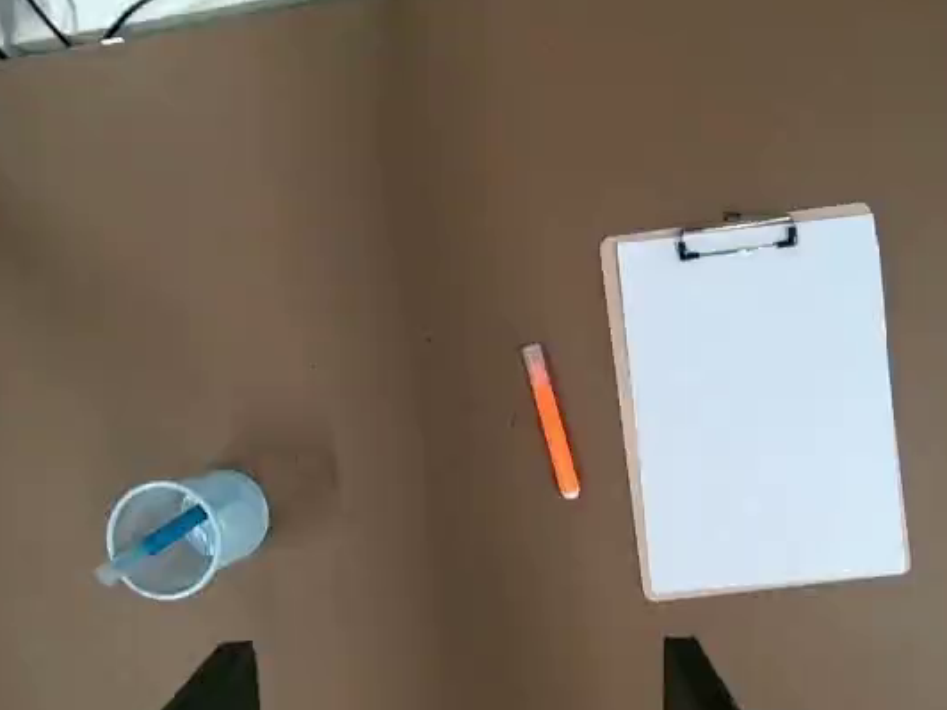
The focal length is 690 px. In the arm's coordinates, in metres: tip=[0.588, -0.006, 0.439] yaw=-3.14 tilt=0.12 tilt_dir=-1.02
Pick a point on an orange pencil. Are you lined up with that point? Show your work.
Orange pencil: at (531, 353)
Going straight down, the gripper lands at: (528, 458)
Offset right in the image ≈ 0.003 m
Offset up in the image ≈ 0.089 m
Image right, in the arm's axes = (cos(yaw), sin(yaw)) = (cos(-3.14), sin(-3.14)) = (-1.000, -0.002)
Image up, in the arm's axes = (-sin(yaw), cos(yaw)) = (0.002, -1.000)
Move = offset right · image right + offset up · image up = 0.003 · (-1.000, -0.002) + 0.089 · (0.002, -1.000) = (-0.003, -0.089) m
New position = tip + move = (0.588, -0.006) + (-0.003, -0.089) = (0.585, -0.095) m
Length of the move = √((-0.003)² + (-0.089)²) = 0.089 m
Lined up (within 0.02 m)? 0.089 ≥ 0.02, so no
